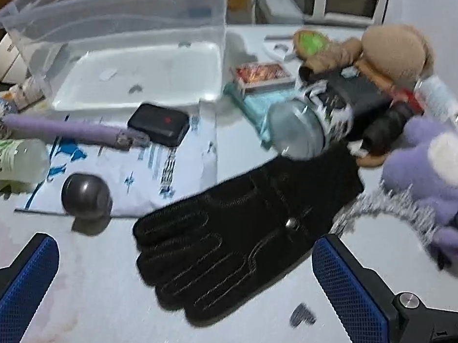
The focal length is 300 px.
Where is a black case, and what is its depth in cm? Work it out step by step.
Position in the image: (157, 123)
Endpoints: (152, 142), (164, 106)
Size in pixels = sqrt((164 - 152)**2 + (142 - 106)**2) = 38 px
Real size ~ 5.6 cm
Distance = focal length * real size / size in pixels = 300 * 5.6 / 38 = 44.2 cm
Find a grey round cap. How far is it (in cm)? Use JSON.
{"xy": [86, 198], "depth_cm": 31.9}
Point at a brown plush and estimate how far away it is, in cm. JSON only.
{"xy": [393, 49], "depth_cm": 43.2}
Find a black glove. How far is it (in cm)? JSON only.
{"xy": [243, 233], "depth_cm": 29.4}
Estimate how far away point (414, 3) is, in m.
0.461
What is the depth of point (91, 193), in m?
0.322
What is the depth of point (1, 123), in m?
0.442
